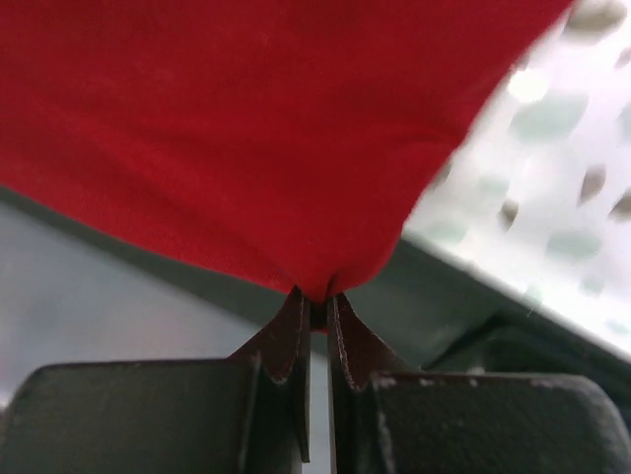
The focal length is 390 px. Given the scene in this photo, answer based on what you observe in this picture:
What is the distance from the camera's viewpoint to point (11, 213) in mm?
221

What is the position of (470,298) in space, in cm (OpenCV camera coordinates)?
(7.1, 2.7, 18.8)

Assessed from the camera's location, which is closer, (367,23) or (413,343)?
(367,23)

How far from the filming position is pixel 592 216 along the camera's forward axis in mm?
146

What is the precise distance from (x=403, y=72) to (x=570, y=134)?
6.9cm

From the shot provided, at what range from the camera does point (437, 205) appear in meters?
0.16

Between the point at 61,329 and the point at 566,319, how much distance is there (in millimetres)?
362

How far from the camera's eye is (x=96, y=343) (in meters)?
0.32

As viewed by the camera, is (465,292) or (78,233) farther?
(78,233)

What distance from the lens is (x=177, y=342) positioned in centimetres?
28.6

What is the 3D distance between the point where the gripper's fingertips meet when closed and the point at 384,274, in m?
0.05

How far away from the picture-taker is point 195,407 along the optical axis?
0.03 meters

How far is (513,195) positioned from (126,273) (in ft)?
0.71

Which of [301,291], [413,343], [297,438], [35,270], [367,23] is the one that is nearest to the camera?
[297,438]

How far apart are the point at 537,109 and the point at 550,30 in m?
0.02

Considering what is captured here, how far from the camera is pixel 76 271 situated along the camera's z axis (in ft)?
0.82

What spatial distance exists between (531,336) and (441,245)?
0.07 meters

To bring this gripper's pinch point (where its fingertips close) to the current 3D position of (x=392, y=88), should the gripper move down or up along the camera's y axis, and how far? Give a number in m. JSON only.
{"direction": "up", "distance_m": 0.058}

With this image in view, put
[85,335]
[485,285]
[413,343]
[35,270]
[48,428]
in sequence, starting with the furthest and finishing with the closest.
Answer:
1. [85,335]
2. [35,270]
3. [413,343]
4. [485,285]
5. [48,428]

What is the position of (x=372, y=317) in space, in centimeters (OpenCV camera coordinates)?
(2.6, 4.0, 21.1)

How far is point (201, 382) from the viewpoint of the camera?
0.03 m

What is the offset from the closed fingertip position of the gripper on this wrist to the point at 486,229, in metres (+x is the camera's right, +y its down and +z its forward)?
(0.069, -0.024, 0.012)

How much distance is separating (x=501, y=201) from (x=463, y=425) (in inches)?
5.38

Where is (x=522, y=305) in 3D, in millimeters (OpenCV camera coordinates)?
(96, 30, 185)

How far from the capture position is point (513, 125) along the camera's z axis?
12.9 centimetres

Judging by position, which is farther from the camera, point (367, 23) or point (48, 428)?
point (367, 23)

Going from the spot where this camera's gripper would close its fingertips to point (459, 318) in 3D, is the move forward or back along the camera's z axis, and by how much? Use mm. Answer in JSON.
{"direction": "forward", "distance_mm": 47}
